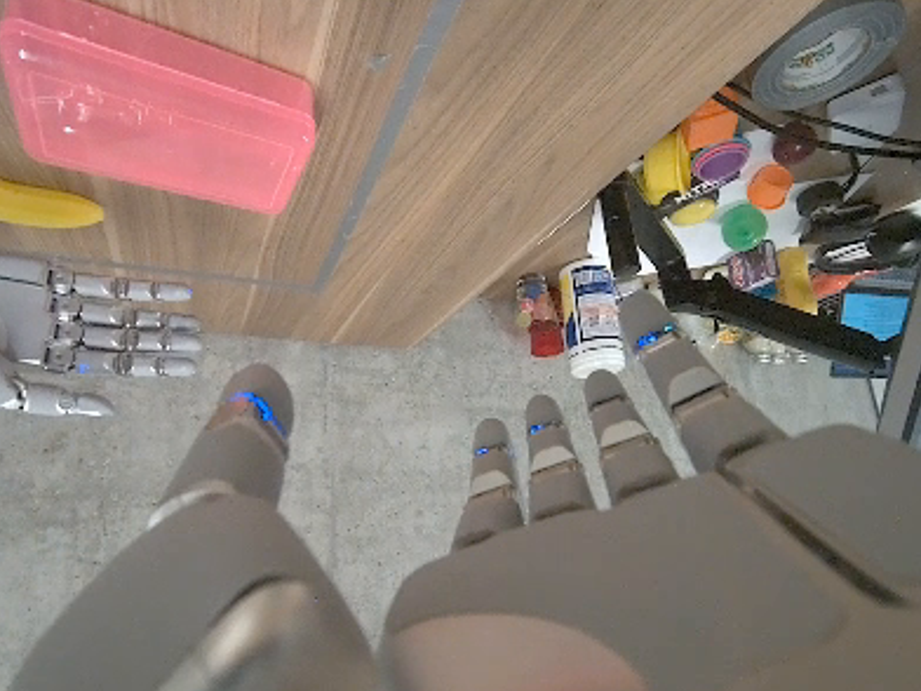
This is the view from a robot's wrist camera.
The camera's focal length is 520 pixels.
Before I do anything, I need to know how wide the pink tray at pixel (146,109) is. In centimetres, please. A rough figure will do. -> 12 cm
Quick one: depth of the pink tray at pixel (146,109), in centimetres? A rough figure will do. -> 37 cm
